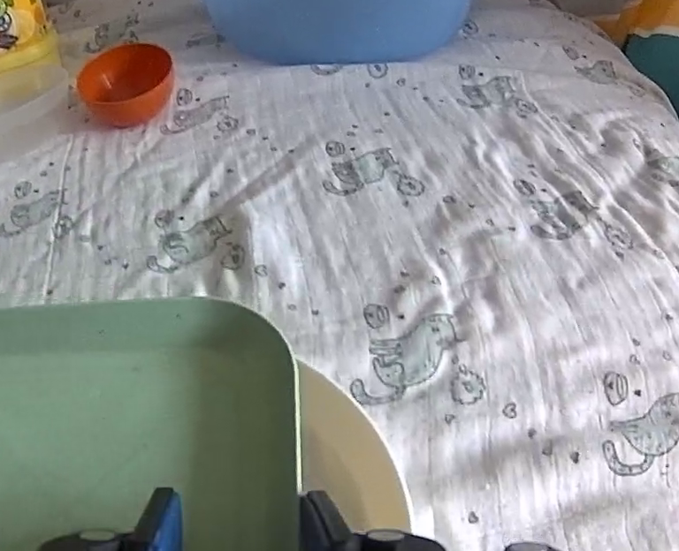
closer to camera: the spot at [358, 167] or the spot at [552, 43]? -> spot at [358, 167]
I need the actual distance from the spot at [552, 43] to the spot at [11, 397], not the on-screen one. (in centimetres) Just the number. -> 45.7
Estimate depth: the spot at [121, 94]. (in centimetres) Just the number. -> 42.7
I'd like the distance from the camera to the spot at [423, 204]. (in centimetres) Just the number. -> 33.4
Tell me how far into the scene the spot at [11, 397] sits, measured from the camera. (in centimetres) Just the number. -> 17.9
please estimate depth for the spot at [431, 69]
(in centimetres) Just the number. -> 44.4
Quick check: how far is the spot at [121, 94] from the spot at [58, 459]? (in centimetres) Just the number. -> 32.5
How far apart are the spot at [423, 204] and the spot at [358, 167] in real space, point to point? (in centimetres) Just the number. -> 4.7
